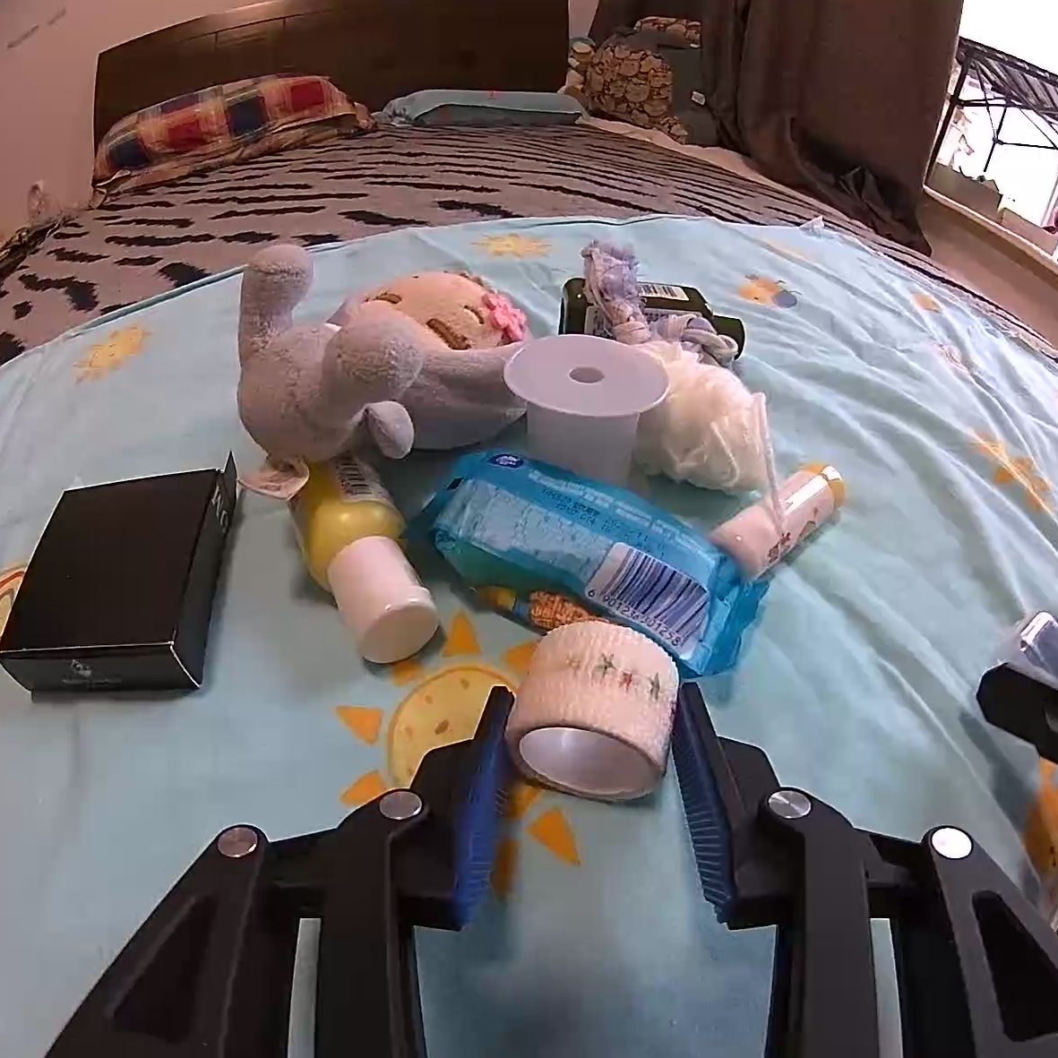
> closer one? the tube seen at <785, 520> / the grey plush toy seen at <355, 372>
The grey plush toy.
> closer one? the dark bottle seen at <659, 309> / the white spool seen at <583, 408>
The white spool.
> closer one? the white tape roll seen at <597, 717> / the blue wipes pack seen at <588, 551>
The white tape roll.
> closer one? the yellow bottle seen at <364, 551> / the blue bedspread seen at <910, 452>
The yellow bottle.
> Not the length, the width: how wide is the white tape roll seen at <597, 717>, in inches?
1.3 inches.
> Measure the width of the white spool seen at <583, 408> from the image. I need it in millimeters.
41 millimeters.
